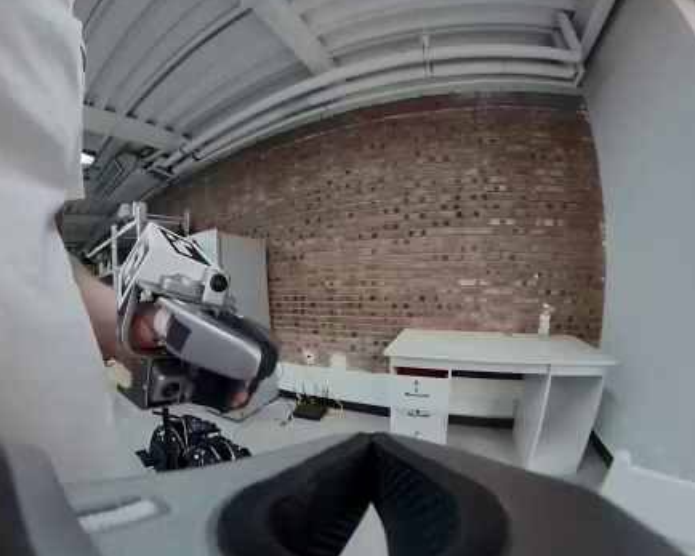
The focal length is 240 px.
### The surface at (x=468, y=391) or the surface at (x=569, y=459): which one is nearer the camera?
surface at (x=569, y=459)

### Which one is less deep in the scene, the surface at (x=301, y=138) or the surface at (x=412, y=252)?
surface at (x=412, y=252)

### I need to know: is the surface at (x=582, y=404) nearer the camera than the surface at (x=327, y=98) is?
Yes.

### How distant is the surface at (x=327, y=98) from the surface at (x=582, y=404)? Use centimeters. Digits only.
280

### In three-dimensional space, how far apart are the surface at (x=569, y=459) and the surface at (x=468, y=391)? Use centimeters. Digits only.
84

